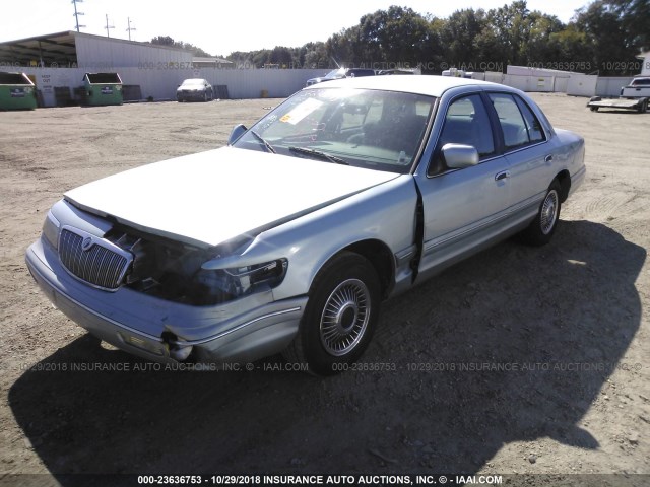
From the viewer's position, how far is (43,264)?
3041 millimetres

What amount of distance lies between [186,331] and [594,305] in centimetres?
341

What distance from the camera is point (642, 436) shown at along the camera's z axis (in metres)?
2.74

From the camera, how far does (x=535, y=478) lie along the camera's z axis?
2.45 meters

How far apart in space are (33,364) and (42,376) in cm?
18

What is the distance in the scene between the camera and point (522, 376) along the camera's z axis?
322cm

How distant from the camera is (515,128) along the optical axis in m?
4.68

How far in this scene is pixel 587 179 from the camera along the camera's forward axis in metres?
8.61

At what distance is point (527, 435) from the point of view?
2711 mm

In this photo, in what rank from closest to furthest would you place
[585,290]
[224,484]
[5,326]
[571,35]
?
[224,484]
[5,326]
[585,290]
[571,35]

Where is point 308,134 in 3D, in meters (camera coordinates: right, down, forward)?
(-0.13, -0.86, 3.98)

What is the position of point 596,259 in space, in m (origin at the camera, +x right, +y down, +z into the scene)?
(2.77, 0.16, 5.16)

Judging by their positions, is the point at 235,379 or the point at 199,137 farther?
the point at 199,137

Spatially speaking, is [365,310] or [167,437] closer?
[167,437]

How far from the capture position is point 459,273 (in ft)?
15.6

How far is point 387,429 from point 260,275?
3.57ft

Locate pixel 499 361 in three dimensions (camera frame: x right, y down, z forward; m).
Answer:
(1.16, 0.79, 3.38)

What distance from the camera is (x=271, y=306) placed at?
2537 millimetres

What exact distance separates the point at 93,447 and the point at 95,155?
9.31 m

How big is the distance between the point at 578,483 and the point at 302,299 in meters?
1.60

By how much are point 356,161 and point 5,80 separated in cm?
2619

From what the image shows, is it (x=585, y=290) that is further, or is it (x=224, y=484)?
(x=585, y=290)

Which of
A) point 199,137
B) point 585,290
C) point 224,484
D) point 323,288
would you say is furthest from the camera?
point 199,137
